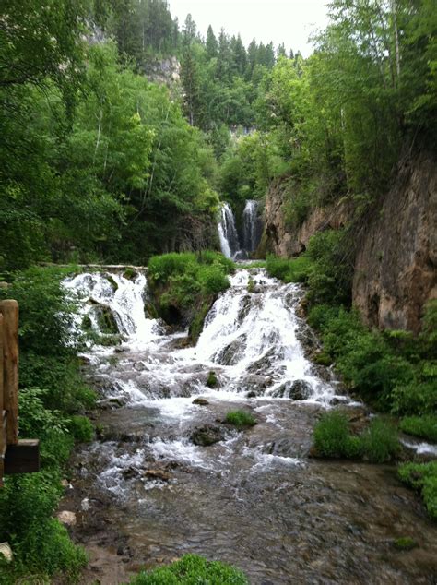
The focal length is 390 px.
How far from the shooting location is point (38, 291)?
6840 mm

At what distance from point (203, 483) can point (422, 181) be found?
342 inches

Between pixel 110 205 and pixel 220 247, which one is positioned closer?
pixel 110 205

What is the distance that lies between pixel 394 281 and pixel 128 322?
36.4 ft

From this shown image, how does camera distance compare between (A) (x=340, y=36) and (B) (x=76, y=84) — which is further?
(A) (x=340, y=36)

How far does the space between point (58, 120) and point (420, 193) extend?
8.48 meters

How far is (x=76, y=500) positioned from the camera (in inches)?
214

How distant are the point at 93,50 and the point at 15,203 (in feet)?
10.6

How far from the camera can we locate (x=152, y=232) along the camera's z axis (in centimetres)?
2680

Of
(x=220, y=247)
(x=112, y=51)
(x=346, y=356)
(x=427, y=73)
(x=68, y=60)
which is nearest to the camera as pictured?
(x=68, y=60)

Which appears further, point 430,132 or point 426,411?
point 430,132

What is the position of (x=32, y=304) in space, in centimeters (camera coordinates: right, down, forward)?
(-324, 22, 671)

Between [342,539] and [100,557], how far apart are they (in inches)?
114

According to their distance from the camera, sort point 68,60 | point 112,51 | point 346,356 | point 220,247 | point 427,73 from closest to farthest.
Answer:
1. point 68,60
2. point 427,73
3. point 346,356
4. point 112,51
5. point 220,247

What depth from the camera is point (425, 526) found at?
5020 mm

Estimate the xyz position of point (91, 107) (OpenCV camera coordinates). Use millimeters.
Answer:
(-6898, -10059, 20969)

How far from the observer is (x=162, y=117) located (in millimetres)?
27781

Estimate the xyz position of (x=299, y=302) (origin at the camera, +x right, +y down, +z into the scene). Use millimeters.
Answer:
(2973, 357, 14203)

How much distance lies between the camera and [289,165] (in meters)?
21.3

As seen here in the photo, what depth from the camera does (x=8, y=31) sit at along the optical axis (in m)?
6.35

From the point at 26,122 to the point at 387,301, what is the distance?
9339 mm

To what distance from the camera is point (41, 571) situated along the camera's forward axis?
139 inches

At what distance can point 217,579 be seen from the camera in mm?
3666
